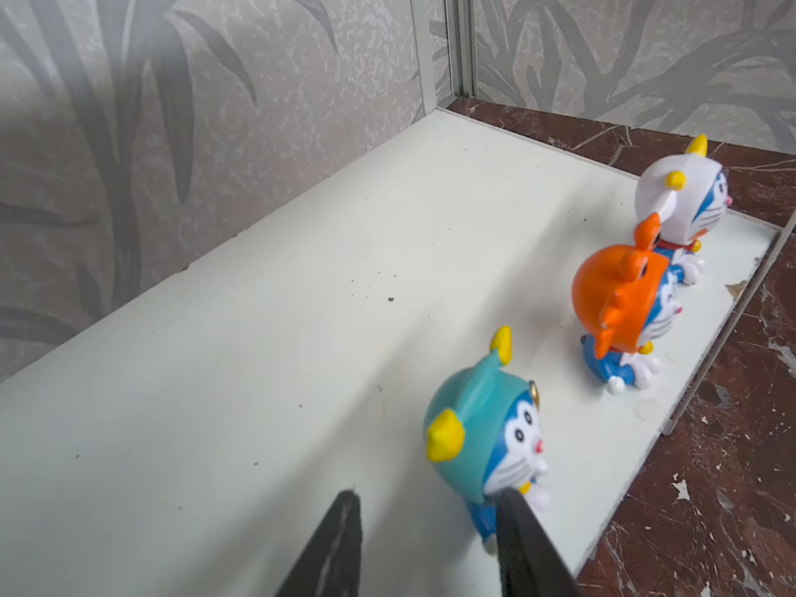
- A person stands opposite the camera, facing it. Is 'reach left from the orange-headed figurine near (625, 304)' the right advice for getting the teal-hooded figurine near (483, 437)?
- No
- If the orange-headed figurine near (625, 304) is towed to the left on screen, is it being pulled toward the teal-hooded figurine near (483, 437)?
- Yes
